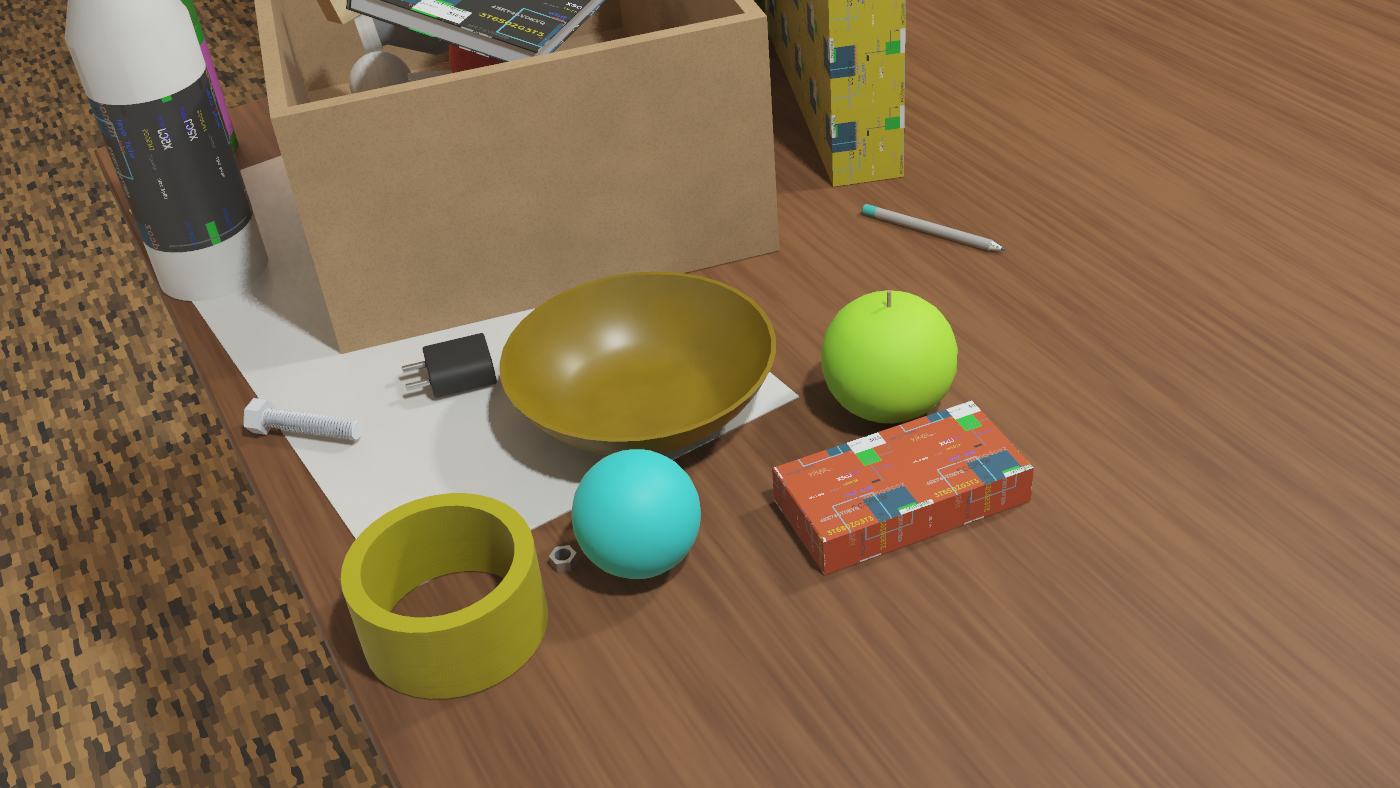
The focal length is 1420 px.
1. Please tell me the depth of the bowl located at (638, 361) as seen from the camera. Give it in cm. Number only.
88.2
2. Give me the depth of the bolt located at (273, 417). Give it in cm. Number only.
85.4
3. Give the depth of the pen located at (931, 228) relative to the camera. Give it in cm. Number only.
97.1
4. What's the depth of the surface at (708, 442) in this frame, in cm? Number only.
82.6
5. What's the spatial distance between the ball located at (636, 514) and the bolt located at (273, 417), in cm? Number only.
27.4
6. depth from camera for the ball located at (636, 514)
Give it in cm. Number only.
70.3
7. What distance is there between the pen located at (931, 228) and the surface at (185, 299), in cm? Number only.
51.5
